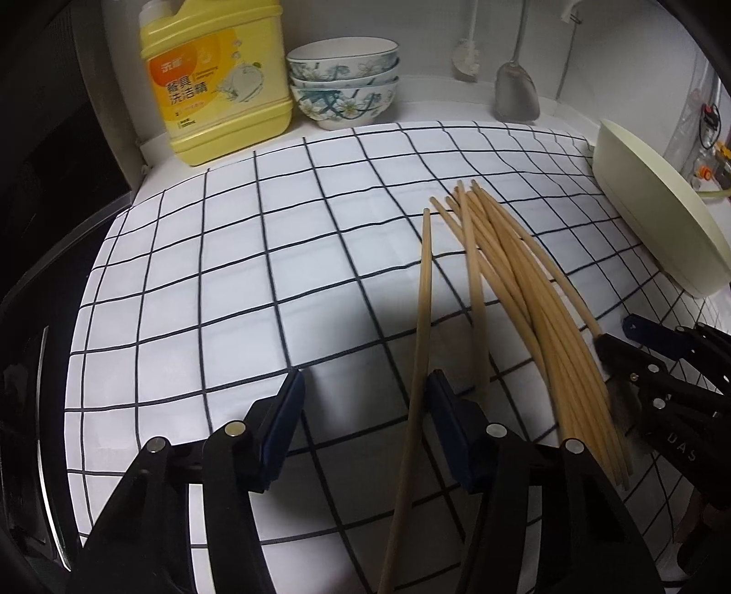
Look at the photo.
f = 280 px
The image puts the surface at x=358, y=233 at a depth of 176 millimeters.
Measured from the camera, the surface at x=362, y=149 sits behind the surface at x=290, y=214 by 38 millimeters.
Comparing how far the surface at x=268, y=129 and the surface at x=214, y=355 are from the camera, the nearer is the surface at x=214, y=355.
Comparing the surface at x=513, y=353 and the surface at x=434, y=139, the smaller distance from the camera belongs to the surface at x=513, y=353.
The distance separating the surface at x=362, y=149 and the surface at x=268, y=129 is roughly 117 millimeters.
